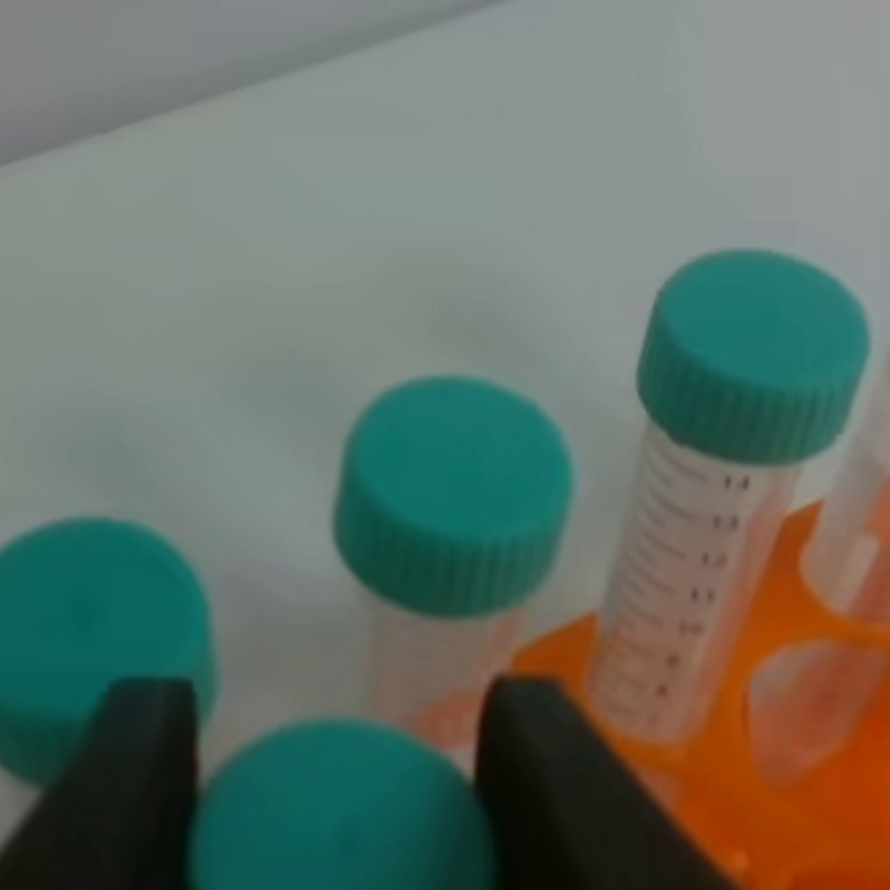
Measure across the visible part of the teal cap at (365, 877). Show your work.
Real span: about 2.0 cm
Endpoints: (188, 877), (497, 877)
Span in pixels = 497 - 188 = 309 px
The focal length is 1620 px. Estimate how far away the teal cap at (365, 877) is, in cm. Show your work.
Distance = focal length * real span / span in pixels = 1620 * 2.0 / 309 = 10.5 cm
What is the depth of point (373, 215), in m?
0.372
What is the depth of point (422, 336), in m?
0.345
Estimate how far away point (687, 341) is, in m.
0.155
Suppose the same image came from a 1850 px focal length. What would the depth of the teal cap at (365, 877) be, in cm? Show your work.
Distance = focal length * real span / span in pixels = 1850 * 2.0 / 309 = 12.0 cm
